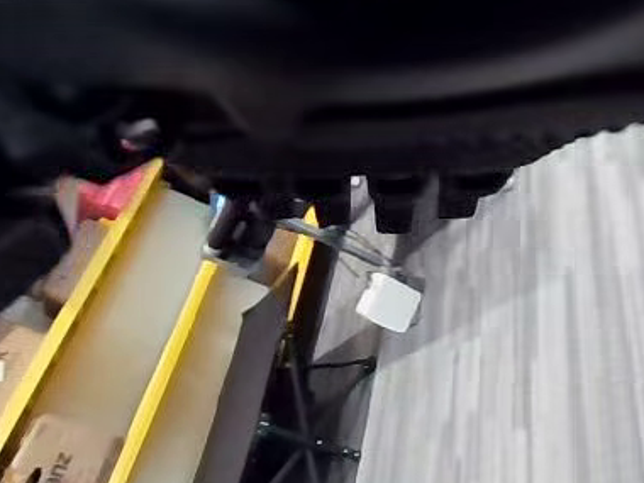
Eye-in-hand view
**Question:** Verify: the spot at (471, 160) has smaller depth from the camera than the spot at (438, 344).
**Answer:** yep

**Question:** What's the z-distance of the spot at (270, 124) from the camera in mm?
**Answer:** around 61 millimeters

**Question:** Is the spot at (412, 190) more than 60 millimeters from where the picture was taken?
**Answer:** yep

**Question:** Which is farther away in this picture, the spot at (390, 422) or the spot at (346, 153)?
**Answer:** the spot at (390, 422)

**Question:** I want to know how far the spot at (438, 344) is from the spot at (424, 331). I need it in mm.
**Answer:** around 80 millimeters

